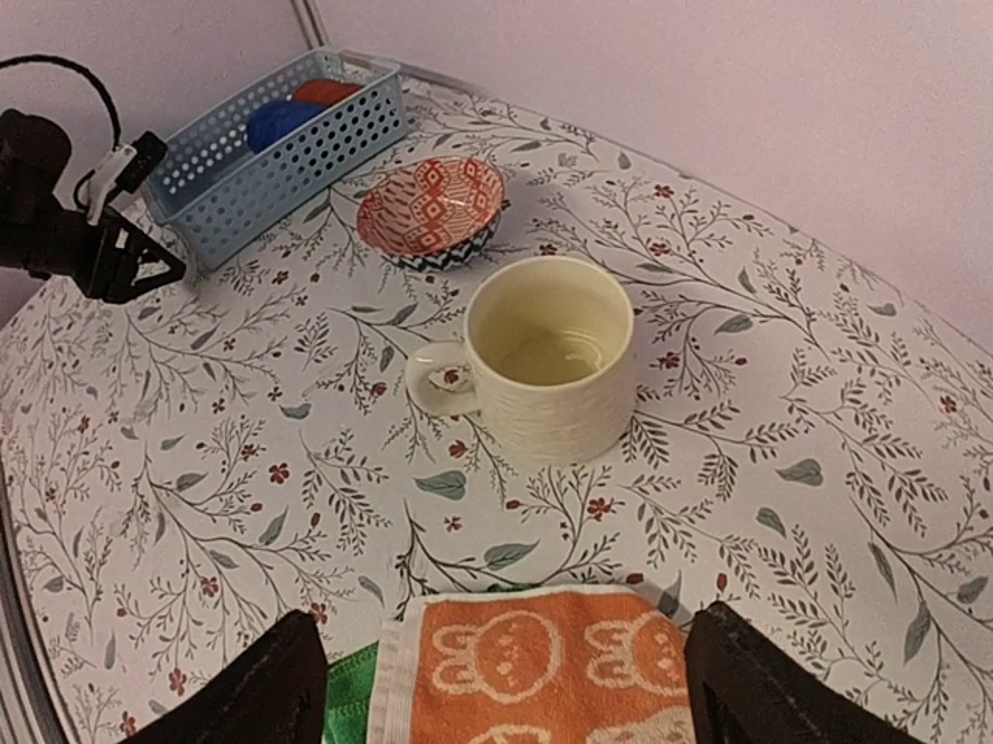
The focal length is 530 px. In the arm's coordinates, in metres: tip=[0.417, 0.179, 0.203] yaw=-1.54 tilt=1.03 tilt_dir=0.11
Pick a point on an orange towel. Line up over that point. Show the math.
Orange towel: at (570, 665)
Spot straight below the gripper: (552, 662)
Offset right in the picture ≈ 0.008 m
Offset up in the picture ≈ -0.002 m
Picture right, in the arm's axes = (cos(yaw), sin(yaw)) = (cos(-1.54), sin(-1.54)) = (0.031, -1.000)
Picture up, in the arm's axes = (-sin(yaw), cos(yaw)) = (1.000, 0.031)
Move = offset right × picture right + offset up × picture up = 0.008 × (0.031, -1.000) + (-0.002) × (1.000, 0.031) = (-0.002, -0.008) m
Goal = tip + move = (0.417, 0.179) + (-0.002, -0.008) = (0.415, 0.171) m
Length of the move = √((-0.002)² + (-0.008)²) = 0.008 m
Lined up to begin with (within 0.02 m)? 0.008 < 0.02, so yes
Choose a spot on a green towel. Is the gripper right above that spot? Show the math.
Green towel: at (352, 673)
Spot straight below the gripper: (552, 662)
Offset right in the picture ≈ -0.113 m
Offset up in the picture ≈ -0.008 m
Picture right, in the arm's axes = (cos(yaw), sin(yaw)) = (cos(-1.54), sin(-1.54)) = (0.031, -1.000)
Picture up, in the arm's axes = (-sin(yaw), cos(yaw)) = (1.000, 0.031)
Move = offset right × picture right + offset up × picture up = -0.113 × (0.031, -1.000) + (-0.008) × (1.000, 0.031) = (-0.012, 0.113) m
Goal = tip + move = (0.417, 0.179) + (-0.012, 0.113) = (0.405, 0.292) m
Length of the move = √((-0.012)² + 0.113²) = 0.114 m
Lined up (within 0.02 m)? 0.114 ≥ 0.02, so no
